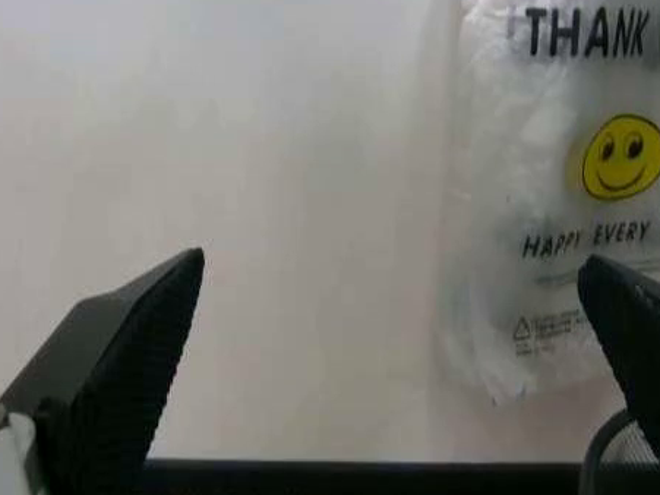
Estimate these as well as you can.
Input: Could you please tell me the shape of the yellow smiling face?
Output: Round, like a circle
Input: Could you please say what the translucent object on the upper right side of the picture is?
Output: A plastic bag
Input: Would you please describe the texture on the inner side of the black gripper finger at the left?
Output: It has a row of fine ridges running across it.
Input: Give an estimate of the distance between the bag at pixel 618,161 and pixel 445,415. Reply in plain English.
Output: Measured in 3D, the distance from the bag at pixel 618,161 to pixel 445,415 is 288 millimeters.
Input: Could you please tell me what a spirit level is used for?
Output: A spirit level is used to check whether a surface is horizontal or vertical.
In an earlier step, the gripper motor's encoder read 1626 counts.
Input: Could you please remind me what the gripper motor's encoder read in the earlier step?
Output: 1626 counts
